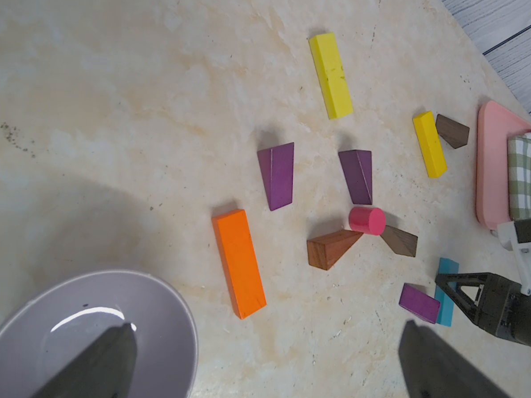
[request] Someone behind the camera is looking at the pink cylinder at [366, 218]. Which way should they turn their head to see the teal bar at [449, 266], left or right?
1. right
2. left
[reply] 1
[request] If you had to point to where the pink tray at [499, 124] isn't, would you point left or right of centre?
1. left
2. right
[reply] 1
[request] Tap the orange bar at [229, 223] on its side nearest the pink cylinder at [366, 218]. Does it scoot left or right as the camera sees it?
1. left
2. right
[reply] 1
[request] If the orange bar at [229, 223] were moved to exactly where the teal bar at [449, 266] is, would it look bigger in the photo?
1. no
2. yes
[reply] 1
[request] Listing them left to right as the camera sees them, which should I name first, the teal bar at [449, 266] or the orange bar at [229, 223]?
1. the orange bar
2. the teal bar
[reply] 1
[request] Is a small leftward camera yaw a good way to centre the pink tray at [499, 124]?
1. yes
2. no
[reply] 2
